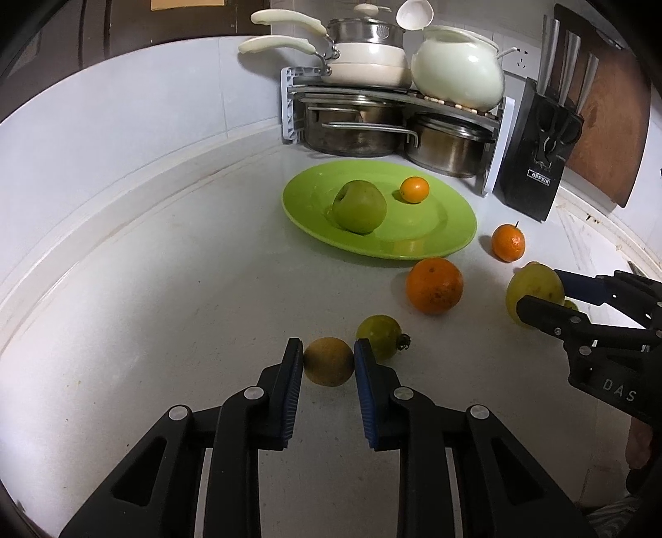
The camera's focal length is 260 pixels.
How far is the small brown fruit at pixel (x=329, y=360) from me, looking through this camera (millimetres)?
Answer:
around 111 mm
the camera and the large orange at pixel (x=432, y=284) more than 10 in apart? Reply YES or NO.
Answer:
NO
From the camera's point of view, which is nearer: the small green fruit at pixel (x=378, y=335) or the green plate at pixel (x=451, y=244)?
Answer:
the small green fruit
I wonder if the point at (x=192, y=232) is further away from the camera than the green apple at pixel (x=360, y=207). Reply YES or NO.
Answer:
YES
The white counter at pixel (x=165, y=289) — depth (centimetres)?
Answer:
around 19.2 cm
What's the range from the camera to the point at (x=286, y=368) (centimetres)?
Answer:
around 9.1 cm
